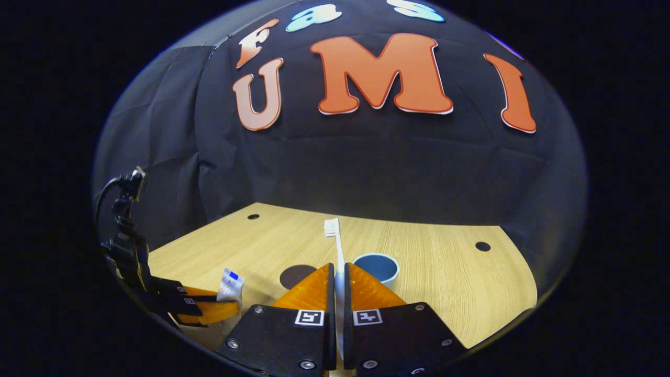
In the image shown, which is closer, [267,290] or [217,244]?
[267,290]

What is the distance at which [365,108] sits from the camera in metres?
0.387

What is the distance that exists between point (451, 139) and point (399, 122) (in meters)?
0.149

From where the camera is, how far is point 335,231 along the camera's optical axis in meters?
0.174

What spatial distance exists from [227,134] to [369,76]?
25.51 inches

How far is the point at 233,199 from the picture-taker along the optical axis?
0.735 metres

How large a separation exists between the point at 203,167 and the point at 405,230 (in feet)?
3.075

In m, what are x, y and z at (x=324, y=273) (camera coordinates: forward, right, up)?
(0.121, -0.010, -0.073)

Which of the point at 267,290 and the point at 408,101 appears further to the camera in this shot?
the point at 408,101

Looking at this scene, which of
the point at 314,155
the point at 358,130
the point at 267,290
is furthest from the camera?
the point at 314,155

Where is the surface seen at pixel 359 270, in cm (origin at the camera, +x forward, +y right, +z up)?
(12.4, 1.9, -7.3)

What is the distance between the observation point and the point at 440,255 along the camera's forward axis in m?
0.310

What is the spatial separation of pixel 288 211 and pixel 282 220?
77 millimetres

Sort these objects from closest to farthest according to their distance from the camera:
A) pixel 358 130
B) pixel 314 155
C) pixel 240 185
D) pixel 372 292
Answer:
1. pixel 372 292
2. pixel 358 130
3. pixel 314 155
4. pixel 240 185

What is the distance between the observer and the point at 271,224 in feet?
1.730

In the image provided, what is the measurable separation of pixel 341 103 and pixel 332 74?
0.107 metres

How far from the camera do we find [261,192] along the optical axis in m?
0.716

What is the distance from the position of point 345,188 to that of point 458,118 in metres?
0.416

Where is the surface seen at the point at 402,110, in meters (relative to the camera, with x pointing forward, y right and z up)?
(0.352, 0.167, 0.236)

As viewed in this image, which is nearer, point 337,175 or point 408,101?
point 408,101

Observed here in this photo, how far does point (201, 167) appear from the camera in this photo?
642 mm

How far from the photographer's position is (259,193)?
0.728 meters

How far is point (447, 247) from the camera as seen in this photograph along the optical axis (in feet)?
1.096
